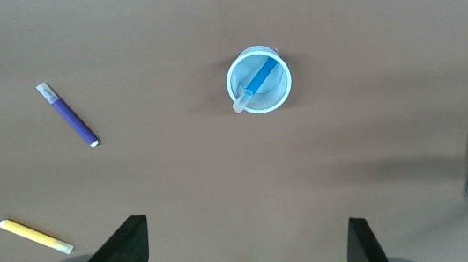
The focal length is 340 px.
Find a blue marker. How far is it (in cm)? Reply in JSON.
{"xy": [53, 98], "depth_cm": 56.2}
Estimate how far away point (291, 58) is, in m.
0.567
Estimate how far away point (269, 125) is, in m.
0.598
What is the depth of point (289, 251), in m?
0.671
